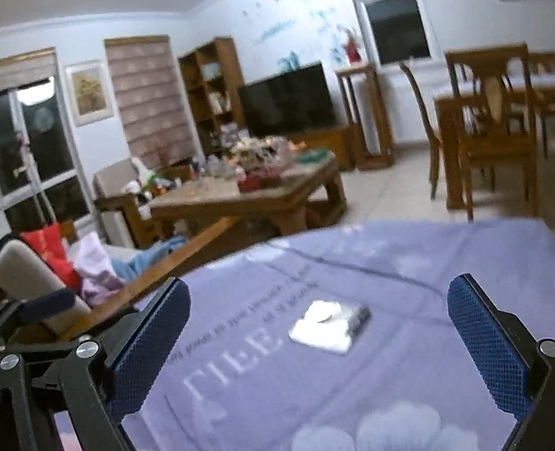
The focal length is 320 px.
**Quick one: depth of pixel (71, 188), in cm? Leave out the unit.**
275

**Of pixel (80, 2) and pixel (181, 244), which sits deeper in the scene?**
pixel (80, 2)

**Not the pixel distance, the real one: how far is pixel (172, 146) from pixel (71, 188), in cm? Leave out the unit.**
148

**distance camera pixel (241, 110)
Measure in cm. Leave out the unit.**
379

**Check if pixel (172, 146) is closer to camera than pixel (422, 1). Yes or no?**
No.

**If you stretched a string from pixel (54, 77) straight to pixel (422, 1), how long would it be, in cm? Leave out the unit.**
395

**What distance is there between pixel (241, 110) and pixel (80, 2), in cm? Leave out the unit.**
244

**Let me know whether pixel (54, 77) is farther from the camera than 180 cm. Yes or no?**
Yes.

